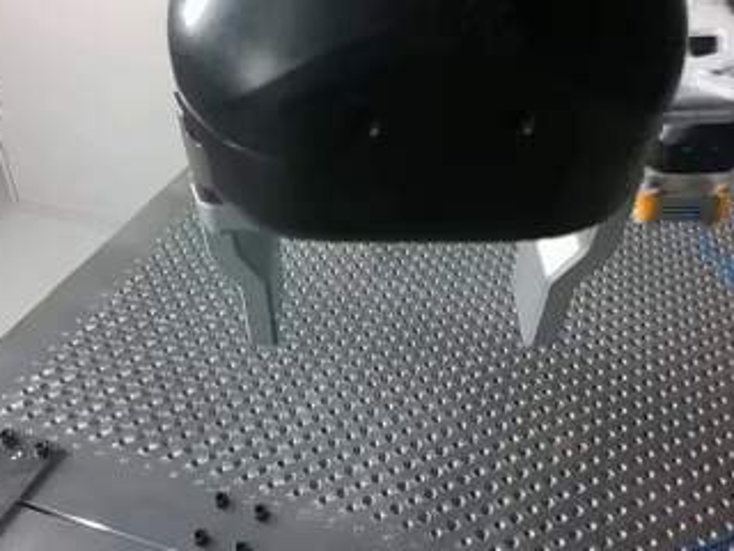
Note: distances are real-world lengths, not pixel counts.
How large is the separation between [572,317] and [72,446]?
45.0 centimetres

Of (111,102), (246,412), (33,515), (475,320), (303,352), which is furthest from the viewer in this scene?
(111,102)

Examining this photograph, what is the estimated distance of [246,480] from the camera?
19.49 inches

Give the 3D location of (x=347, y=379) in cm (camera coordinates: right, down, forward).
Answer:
(-1.6, 8.8, 58.4)

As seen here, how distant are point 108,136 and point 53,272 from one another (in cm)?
40.2

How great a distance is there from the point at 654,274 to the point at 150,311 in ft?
1.661

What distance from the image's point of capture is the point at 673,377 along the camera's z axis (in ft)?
1.986

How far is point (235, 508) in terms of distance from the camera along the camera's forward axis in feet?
1.562

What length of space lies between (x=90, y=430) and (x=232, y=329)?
153 mm

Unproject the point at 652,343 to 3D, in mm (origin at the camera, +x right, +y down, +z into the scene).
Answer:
(259, 62, 640)

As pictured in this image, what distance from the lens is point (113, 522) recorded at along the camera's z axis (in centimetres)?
46.2

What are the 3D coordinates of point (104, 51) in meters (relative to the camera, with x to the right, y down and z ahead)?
(-0.663, -0.564, 1.767)

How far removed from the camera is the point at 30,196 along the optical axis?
211.1 cm

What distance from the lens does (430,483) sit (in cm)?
50.2

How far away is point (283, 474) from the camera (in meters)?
0.502

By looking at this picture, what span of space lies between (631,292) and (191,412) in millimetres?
441

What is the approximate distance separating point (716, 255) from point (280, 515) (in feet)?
1.809

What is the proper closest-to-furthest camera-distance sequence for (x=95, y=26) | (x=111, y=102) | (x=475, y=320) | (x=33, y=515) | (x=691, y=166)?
(x=33, y=515)
(x=691, y=166)
(x=475, y=320)
(x=95, y=26)
(x=111, y=102)

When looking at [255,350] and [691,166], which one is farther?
[255,350]

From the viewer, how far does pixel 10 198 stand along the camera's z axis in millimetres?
2190

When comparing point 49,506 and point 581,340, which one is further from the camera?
point 581,340

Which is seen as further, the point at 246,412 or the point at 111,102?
the point at 111,102

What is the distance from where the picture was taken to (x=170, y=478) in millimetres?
493
